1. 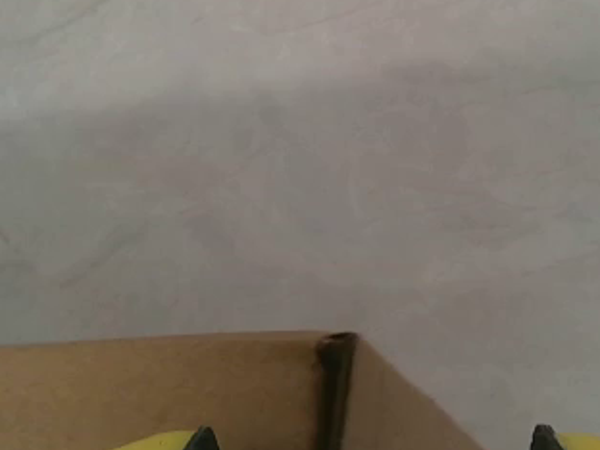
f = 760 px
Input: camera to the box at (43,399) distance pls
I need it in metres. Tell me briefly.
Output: Somewhere near 0.119 m.
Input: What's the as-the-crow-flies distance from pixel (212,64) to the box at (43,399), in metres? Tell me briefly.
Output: About 0.235 m, straight-line.
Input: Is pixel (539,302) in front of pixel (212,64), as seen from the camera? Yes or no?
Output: Yes.
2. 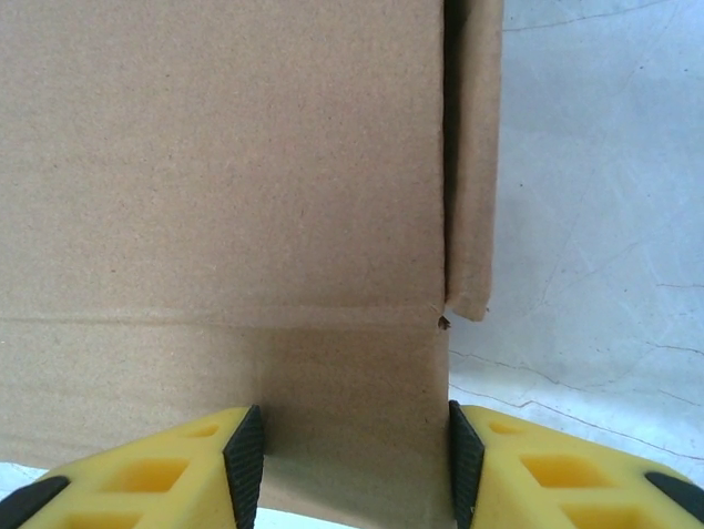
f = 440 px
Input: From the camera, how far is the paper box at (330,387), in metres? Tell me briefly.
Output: Maybe 0.096 m.
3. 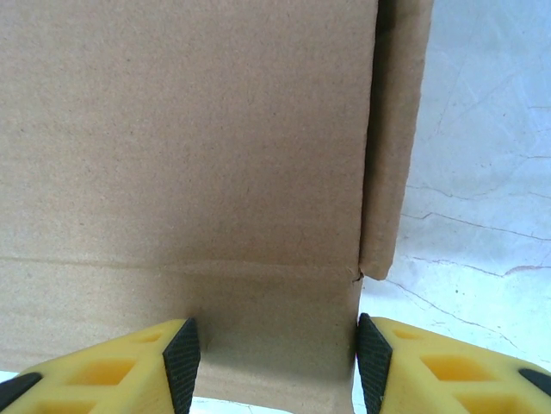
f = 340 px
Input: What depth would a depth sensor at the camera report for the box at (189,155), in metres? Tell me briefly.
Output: About 0.090 m.
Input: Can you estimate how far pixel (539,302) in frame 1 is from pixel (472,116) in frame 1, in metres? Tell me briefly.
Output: ~0.076 m
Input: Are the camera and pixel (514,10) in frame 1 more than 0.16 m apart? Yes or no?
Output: Yes.
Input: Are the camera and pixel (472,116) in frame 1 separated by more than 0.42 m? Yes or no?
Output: No.
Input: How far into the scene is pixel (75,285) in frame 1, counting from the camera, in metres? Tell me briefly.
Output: Around 0.315 m.
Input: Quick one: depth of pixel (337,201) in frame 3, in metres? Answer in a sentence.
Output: It's roughly 0.087 m from the lens.
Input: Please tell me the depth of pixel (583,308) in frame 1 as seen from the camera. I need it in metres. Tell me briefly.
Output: Close to 0.241 m.
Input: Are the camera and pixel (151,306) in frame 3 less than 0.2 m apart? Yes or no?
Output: Yes.
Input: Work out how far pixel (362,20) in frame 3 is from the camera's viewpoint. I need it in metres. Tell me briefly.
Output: Roughly 0.074 m from the viewpoint.
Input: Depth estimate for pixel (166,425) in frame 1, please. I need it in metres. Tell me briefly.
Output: Roughly 0.107 m from the viewpoint.
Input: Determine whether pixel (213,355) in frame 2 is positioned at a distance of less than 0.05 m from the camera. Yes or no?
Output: No.
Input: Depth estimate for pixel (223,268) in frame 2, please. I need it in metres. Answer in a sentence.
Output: I'd estimate 0.104 m.
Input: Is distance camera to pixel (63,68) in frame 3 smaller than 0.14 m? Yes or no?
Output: Yes.
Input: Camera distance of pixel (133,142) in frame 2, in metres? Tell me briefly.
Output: Estimated at 0.111 m.
